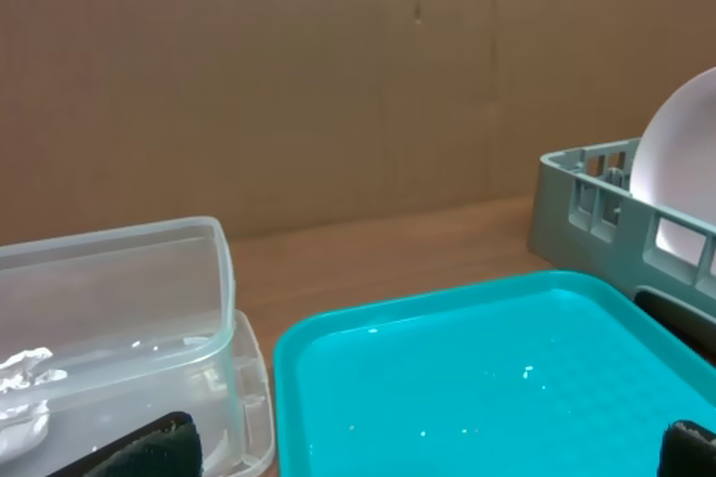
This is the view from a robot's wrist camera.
(1) Should the end effector go left or right so it's aligned with the tray @ (482, 400)?
Solution: right
(2) Tell me the along-axis distance from the gripper's tips to the tray @ (482, 400). (in cm)
Solution: 19.3
